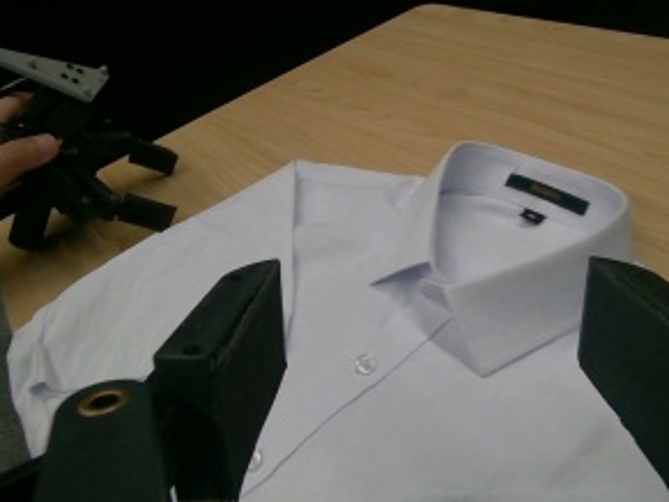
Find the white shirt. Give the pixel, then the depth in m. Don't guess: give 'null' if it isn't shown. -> [396, 362], 0.269 meters
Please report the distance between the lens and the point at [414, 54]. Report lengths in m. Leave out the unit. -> 0.576
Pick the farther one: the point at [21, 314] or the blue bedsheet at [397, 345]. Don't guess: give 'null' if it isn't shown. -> null
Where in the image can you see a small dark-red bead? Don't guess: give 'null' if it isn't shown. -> null
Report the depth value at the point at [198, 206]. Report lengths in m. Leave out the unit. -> 0.449
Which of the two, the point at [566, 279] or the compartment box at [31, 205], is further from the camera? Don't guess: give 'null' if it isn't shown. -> null
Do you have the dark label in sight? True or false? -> true
